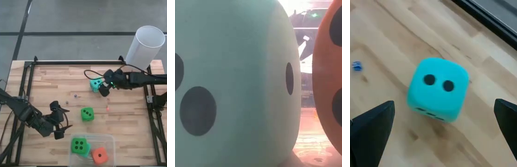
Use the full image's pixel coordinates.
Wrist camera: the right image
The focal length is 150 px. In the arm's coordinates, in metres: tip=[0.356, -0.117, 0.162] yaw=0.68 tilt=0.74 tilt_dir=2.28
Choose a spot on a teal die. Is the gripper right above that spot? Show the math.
Teal die: pixel (437, 90)
Going straight down, the gripper lands at: (442, 128)
Gap right in the picture ~ -0.008 m
Gap up in the picture ~ 0.044 m
Picture right, in the arm's axes = (cos(yaw), sin(yaw)) = (cos(0.68), sin(0.68)) = (0.778, 0.629)
Picture up, in the arm's axes = (-sin(yaw), cos(yaw)) = (-0.629, 0.778)
Move = gap right * picture right + gap up * picture up = -0.008 * (0.778, 0.629) + 0.044 * (-0.629, 0.778) = (-0.034, 0.029) m
Goal = tip + move = (0.356, -0.117) + (-0.034, 0.029) = (0.322, -0.088) m
Distance to move = sqrt((-0.034)**2 + 0.029**2) = 0.045 m
Lined up (within 0.02 m)? 0.045 >= 0.02, so no
